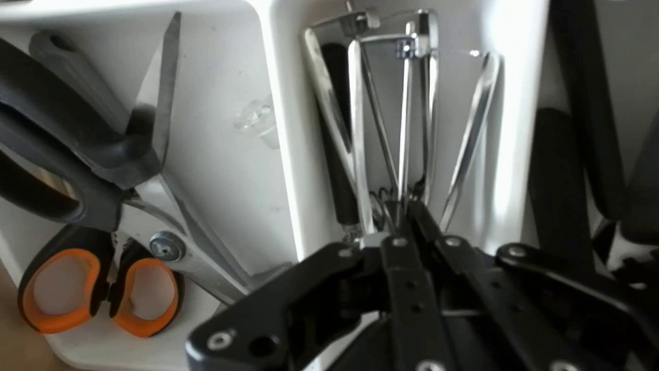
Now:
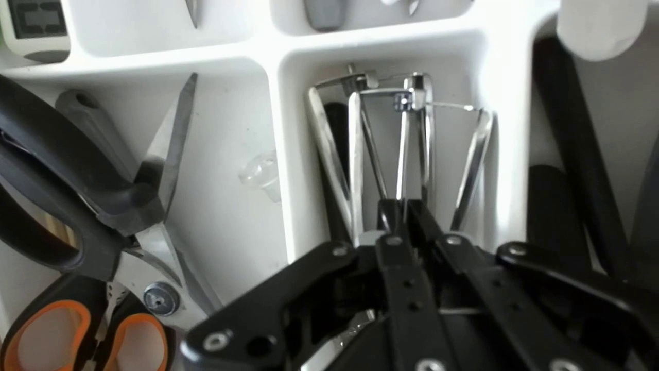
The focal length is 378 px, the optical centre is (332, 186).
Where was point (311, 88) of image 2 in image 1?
[307, 30]
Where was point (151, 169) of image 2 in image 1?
[142, 121]
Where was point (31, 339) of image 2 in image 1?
[45, 284]
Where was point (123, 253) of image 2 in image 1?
[124, 205]
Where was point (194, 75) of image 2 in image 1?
[178, 14]
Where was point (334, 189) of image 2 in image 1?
[334, 137]
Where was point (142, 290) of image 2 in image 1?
[147, 239]
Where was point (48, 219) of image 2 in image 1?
[44, 173]
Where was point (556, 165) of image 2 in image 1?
[562, 108]
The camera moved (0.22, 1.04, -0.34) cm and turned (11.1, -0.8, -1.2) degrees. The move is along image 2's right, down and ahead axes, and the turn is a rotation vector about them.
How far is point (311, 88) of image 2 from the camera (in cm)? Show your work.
Same point in image 1: (307, 30)
Lens distortion: small
Corrected for the turn = (307, 30) rotated by (-11.1, 0.8, 1.2) degrees = (316, 110)
Disparity in y = 110 − 88 = 22 px
Pixels from centre = 110 − 186 = -76 px
Depth = (focal length × move down − pixels from centre × move ahead) / disparity = (378 × 1.04 − (-76) × (-0.34)) / 22 = (393.12 − 25.84) / 22 = 367.28 / 22 = 16.7 cm
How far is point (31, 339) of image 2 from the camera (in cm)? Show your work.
Same point in image 1: (45, 284)
Lens distortion: small
Corrected for the turn = (45, 284) rotated by (-11.1, 0.8, 1.2) degrees = (30, 359)
Disparity in y = 359 − 339 = 20 px
Pixels from centre = 359 − 186 = 173 px
Depth = (focal length × move down − pixels from centre × move ahead) / disparity = (378 × 1.04 − 173 × (-0.34)) / 20 = (393.12 − (-58.82)) / 20 = 451.94 / 20 = 22.6 cm
